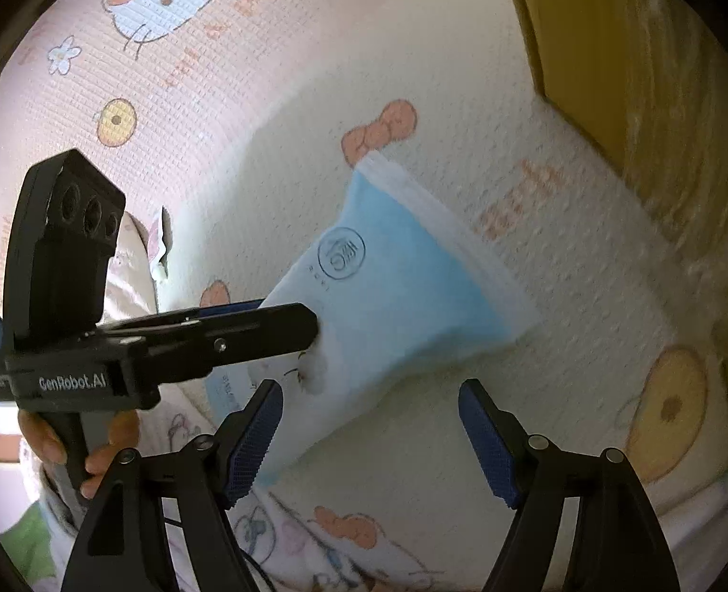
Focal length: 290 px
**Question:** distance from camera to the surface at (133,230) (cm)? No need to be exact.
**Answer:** About 35 centimeters.

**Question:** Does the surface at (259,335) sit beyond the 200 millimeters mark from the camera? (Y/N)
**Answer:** N.

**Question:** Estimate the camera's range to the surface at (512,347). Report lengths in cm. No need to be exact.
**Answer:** It's about 12 centimeters away.

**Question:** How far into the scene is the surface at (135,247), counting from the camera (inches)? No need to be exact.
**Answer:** About 14 inches.

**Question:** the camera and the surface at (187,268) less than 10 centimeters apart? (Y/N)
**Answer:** N.

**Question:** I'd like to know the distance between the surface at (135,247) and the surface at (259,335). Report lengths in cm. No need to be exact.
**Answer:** Somewhere around 41 centimeters.

